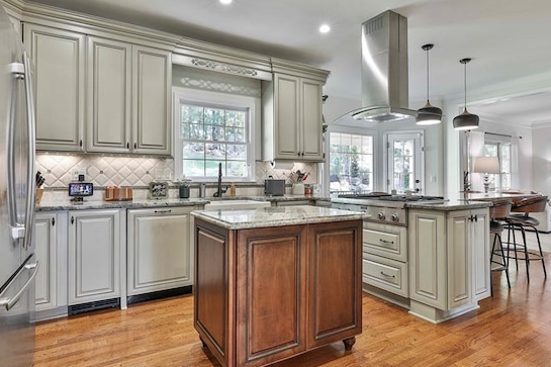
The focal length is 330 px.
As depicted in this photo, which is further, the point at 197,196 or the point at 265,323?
the point at 197,196

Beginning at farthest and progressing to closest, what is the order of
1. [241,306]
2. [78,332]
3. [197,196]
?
[197,196], [78,332], [241,306]

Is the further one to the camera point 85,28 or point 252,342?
point 85,28

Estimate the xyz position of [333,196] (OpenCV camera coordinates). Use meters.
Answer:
(0.67, 0.15, 3.82)

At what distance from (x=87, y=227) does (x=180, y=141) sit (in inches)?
59.0

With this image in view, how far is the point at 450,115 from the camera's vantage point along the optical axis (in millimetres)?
6384

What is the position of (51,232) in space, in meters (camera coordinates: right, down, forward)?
(-1.82, 0.39, 2.60)

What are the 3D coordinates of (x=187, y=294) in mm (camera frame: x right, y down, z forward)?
(-902, 1139, 3311)

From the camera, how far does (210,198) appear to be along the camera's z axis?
3.83m

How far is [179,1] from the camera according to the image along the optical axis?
296 cm

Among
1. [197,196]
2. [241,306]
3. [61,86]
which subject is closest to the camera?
[241,306]

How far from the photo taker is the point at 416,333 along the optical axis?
8.09 ft

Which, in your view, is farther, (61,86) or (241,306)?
(61,86)

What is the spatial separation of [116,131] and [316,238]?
2310 mm

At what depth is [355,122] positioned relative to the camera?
6.30 metres

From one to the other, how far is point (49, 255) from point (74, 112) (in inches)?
50.1

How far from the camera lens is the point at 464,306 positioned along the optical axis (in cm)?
283

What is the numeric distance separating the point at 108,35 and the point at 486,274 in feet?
13.6

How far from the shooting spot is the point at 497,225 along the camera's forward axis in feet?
11.3

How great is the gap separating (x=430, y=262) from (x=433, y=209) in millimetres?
433

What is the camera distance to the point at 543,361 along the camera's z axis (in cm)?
208

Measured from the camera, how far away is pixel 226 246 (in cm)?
171

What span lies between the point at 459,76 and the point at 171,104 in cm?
444
